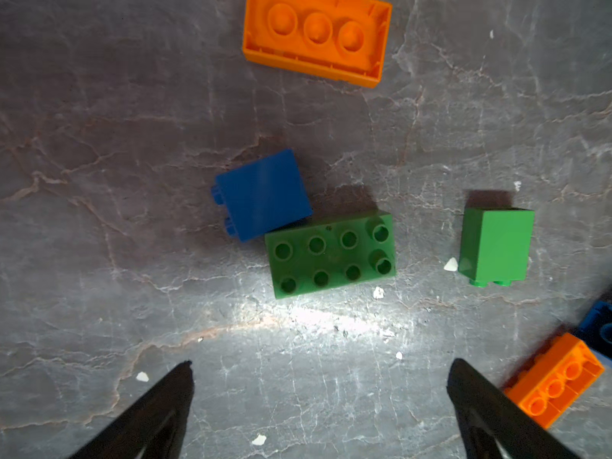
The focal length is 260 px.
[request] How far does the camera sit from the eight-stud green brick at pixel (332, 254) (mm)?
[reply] about 128 mm
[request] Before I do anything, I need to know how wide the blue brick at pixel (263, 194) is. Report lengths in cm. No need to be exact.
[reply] about 4 cm
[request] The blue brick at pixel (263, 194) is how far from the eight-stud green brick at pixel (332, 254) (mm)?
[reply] about 43 mm
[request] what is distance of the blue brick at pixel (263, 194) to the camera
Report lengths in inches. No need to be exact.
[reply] about 5 in
